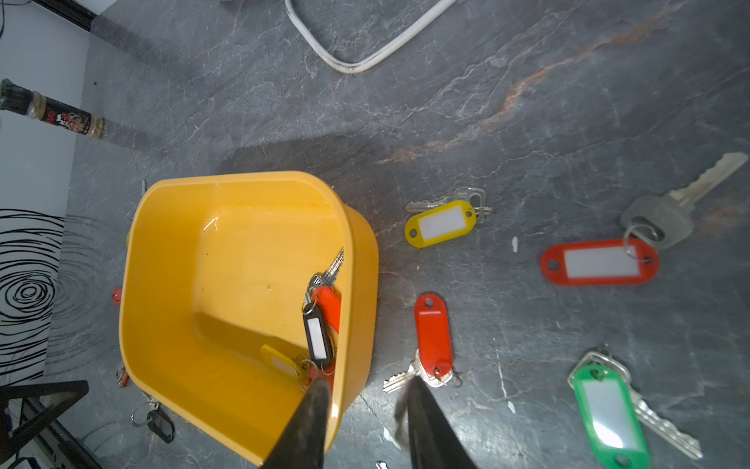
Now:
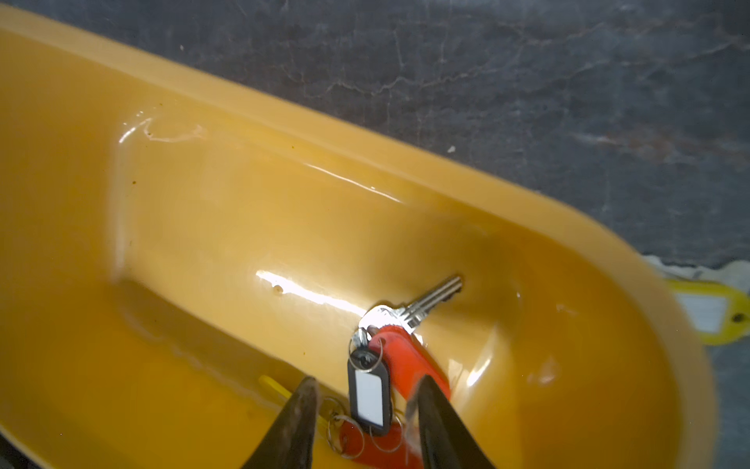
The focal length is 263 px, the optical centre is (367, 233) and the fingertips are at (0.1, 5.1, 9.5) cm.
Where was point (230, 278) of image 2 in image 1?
[250, 294]
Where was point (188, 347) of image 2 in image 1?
[226, 344]
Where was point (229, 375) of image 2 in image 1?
[247, 356]
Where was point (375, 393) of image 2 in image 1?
[318, 331]
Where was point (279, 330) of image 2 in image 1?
[272, 315]
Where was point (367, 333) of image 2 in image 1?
[310, 294]
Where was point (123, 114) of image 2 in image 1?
[206, 216]
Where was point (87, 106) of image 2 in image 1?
[191, 215]
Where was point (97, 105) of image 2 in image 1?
[195, 214]
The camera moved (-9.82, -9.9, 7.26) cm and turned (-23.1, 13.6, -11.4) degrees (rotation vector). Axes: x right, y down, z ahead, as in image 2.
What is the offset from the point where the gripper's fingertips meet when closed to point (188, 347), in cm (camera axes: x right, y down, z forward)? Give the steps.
Same point in image 1: (226, 344)
Lens distortion: small
With the camera's turn undone = (226, 344) rotated by (23.1, -13.6, 11.4) degrees = (134, 202)
Disparity in y = 202 - 347 = -145 px
Pixels from centre = 202 - 233 = -31 px
Depth = (focal length * move down - pixels from centre * move ahead) / disparity = (263 * (-9.9) - (-31) * 7.26) / (-145) = (-2603.7 - (-225.06)) / (-145) = -2378.64 / (-145) = 16.4 cm
Right of the camera ≈ -11.2 cm
Down from the camera ≈ 6.7 cm
From the fingertips = (right, down, depth) - fingertips = (-11.2, 6.7, 16.4) - (0.1, 5.1, 9.5) = (-11.3, 1.6, 6.9) cm
Between the fingers? no
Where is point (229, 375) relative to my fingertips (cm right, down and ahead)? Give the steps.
Same point in image 1: (247, 356)
Lens distortion: small
With the camera's turn undone = (247, 356) rotated by (23.1, -13.6, 11.4) degrees = (162, 218)
Disparity in y = 218 - 375 = -157 px
Pixels from centre = 218 - 233 = -15 px
Depth = (focal length * move down - pixels from centre * move ahead) / disparity = (263 * (-9.9) - (-15) * 7.26) / (-157) = (-2603.7 - (-108.9)) / (-157) = -2494.8 / (-157) = 15.9 cm
Right of the camera ≈ -8.4 cm
Down from the camera ≈ 8.0 cm
From the fingertips = (right, down, depth) - fingertips = (-8.4, 8.0, 15.9) - (0.1, 5.1, 9.5) = (-8.5, 2.9, 6.4) cm
Between the fingers? no
